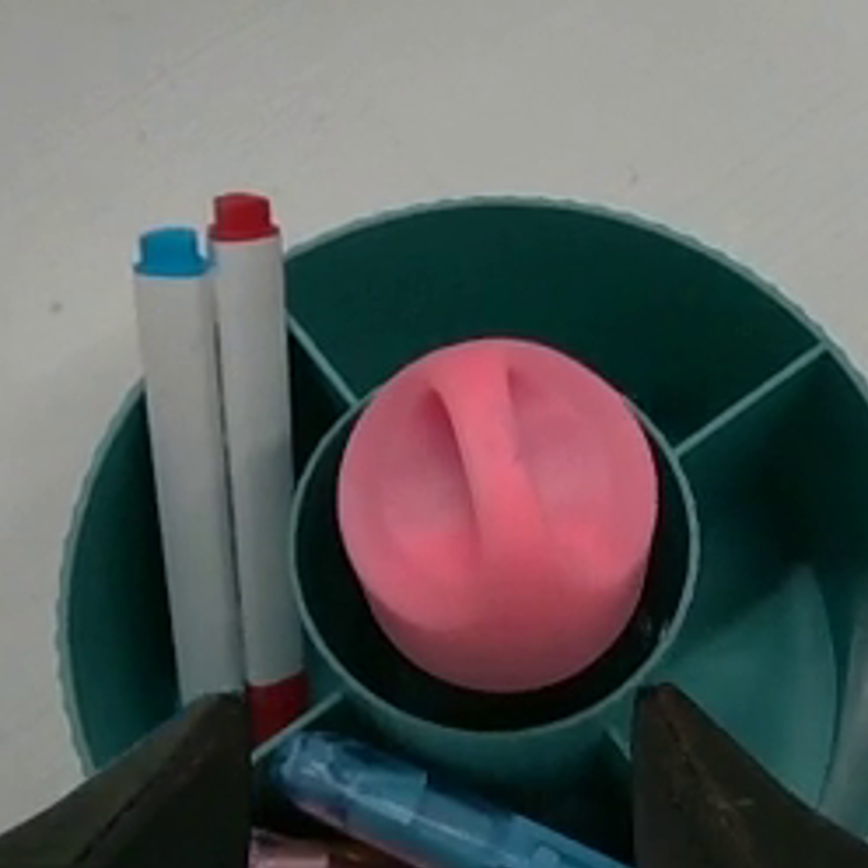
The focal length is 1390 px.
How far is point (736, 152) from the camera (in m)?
0.370
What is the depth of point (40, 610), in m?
0.334
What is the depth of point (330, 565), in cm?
21.1
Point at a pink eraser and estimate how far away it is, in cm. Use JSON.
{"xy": [495, 495], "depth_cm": 16.9}
